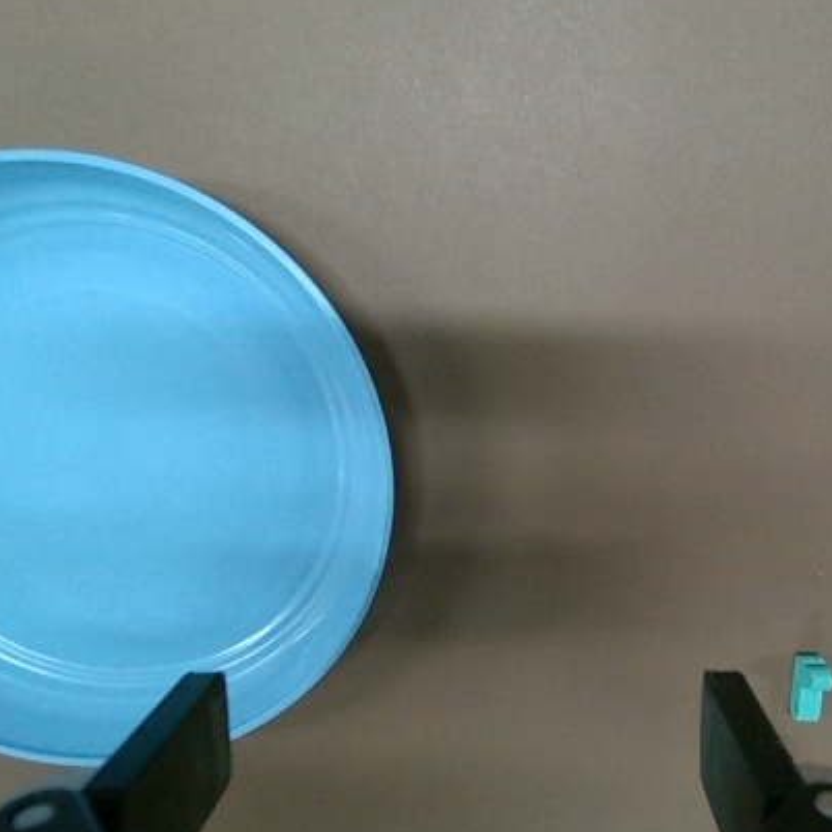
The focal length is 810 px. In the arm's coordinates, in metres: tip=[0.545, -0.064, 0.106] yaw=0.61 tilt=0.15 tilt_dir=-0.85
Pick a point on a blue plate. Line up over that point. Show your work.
Blue plate: pixel (123, 458)
Going straight down, the gripper lands at: (481, 488)
Error right in the picture: about -0.119 m
Error up in the picture: about 0.015 m
Picture right, in the arm's axes = (cos(yaw), sin(yaw)) = (cos(0.61), sin(0.61)) = (0.820, 0.573)
Picture up, in the arm's axes = (-sin(yaw), cos(yaw)) = (-0.573, 0.820)
Move = error right * picture right + error up * picture up = -0.119 * (0.820, 0.573) + 0.015 * (-0.573, 0.820) = (-0.106, -0.056) m
New position = tip + move = (0.545, -0.064) + (-0.106, -0.056) = (0.439, -0.120) m
Distance to move = sqrt((-0.106)^2 + (-0.056)^2) = 0.120 m
Lined up before the move (within 0.02 m)? 0.120 >= 0.02, so no
